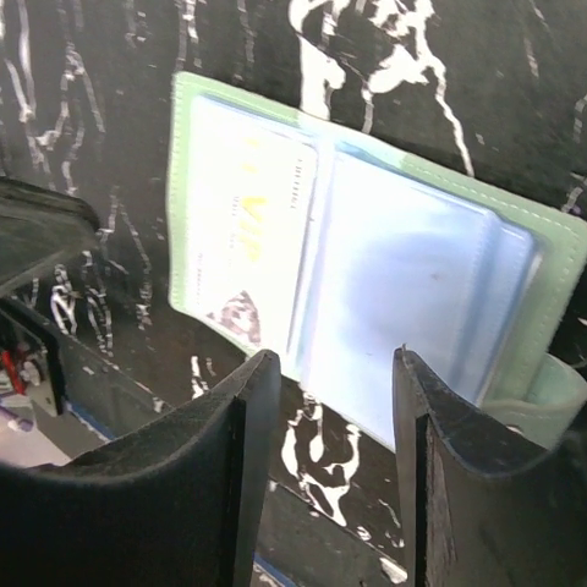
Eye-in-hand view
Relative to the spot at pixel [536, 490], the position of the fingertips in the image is higher.
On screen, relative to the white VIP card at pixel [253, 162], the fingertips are lower.
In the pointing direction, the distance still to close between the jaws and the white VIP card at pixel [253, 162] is 8 cm.
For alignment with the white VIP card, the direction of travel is left.
